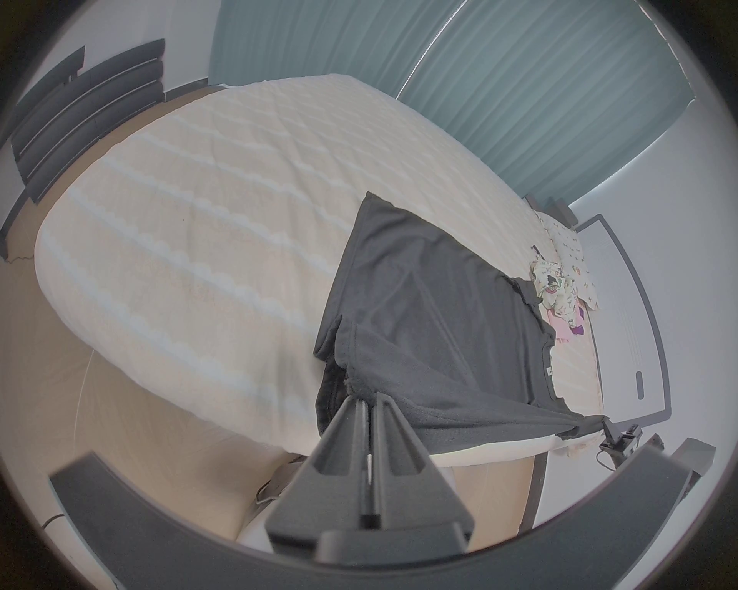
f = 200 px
Measured from the camera, the spot at (x=329, y=269) is 23 centimeters away.
Of the spot at (x=256, y=365) and the spot at (x=258, y=174), the more remote from the camera is the spot at (x=258, y=174).
A straight line from the spot at (x=250, y=239) to the spot at (x=334, y=202) would be 14 centimeters long.
A straight line from the spot at (x=256, y=365) to the spot at (x=482, y=300) would be 36 centimeters long.
